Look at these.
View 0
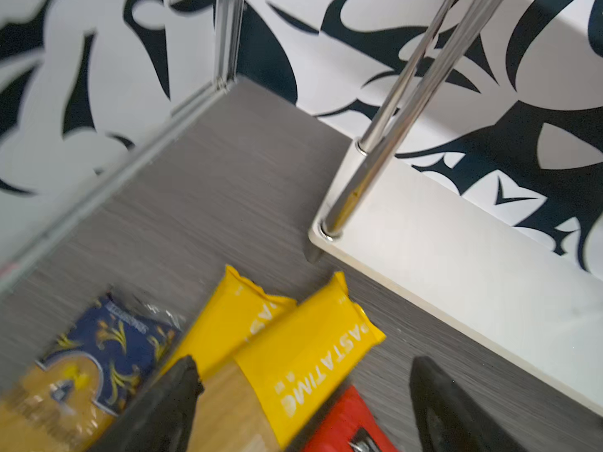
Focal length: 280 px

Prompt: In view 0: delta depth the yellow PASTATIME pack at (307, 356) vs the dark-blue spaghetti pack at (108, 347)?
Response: 4.3 centimetres.

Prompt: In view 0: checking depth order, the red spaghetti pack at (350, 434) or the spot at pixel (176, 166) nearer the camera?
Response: The red spaghetti pack at (350, 434).

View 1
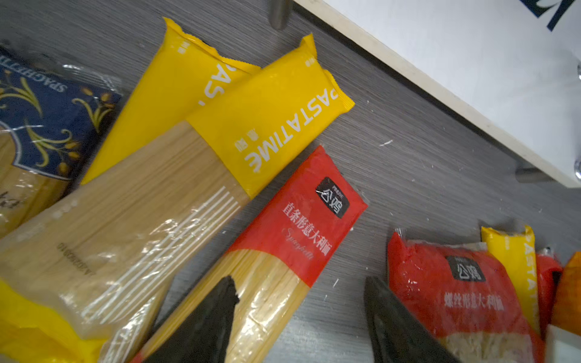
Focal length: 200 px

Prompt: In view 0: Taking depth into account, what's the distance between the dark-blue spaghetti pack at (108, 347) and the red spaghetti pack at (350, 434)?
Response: 22.2 centimetres.

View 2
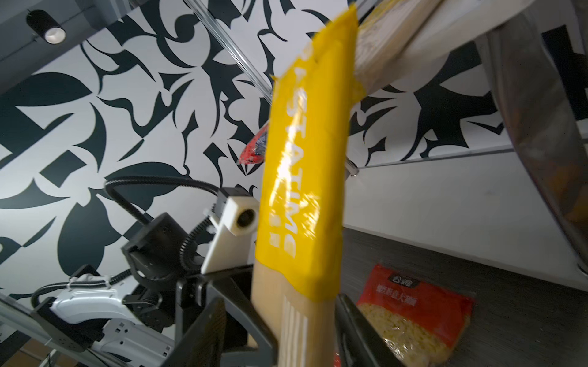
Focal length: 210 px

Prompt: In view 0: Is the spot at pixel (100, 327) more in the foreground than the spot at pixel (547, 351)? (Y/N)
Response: Y.

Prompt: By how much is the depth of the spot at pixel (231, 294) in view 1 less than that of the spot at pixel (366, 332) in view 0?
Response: 22.8 centimetres.

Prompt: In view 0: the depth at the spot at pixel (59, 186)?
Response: 34.5 centimetres.

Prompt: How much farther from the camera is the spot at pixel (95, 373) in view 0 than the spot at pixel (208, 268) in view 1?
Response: 3.6 centimetres.

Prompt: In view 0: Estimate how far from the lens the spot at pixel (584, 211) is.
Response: 52.0 centimetres.

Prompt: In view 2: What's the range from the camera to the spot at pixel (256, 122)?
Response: 87.7 centimetres.

